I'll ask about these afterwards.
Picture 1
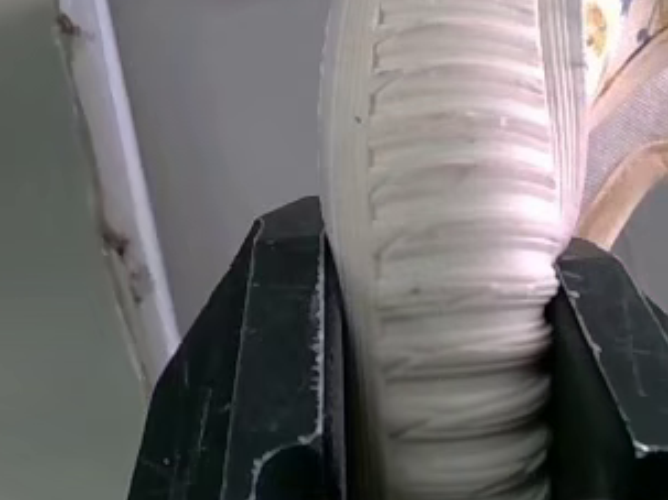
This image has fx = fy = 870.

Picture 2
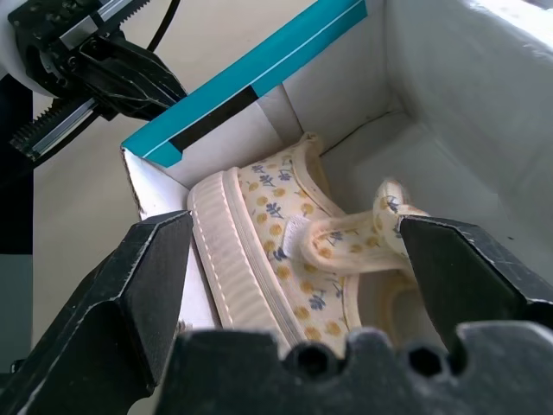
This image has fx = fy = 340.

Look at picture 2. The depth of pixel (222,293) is 158 millimeters.
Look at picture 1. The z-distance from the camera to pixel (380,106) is 74 millimeters.
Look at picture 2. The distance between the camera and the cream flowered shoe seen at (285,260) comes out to 159 millimeters.
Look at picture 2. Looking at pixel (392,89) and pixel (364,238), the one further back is pixel (392,89).
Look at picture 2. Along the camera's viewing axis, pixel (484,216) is 164 millimeters out.
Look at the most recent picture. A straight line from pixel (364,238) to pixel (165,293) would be 101 millimeters long.
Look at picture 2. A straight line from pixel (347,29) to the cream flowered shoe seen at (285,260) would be 108 millimeters long.
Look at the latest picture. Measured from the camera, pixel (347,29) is 151 millimeters away.
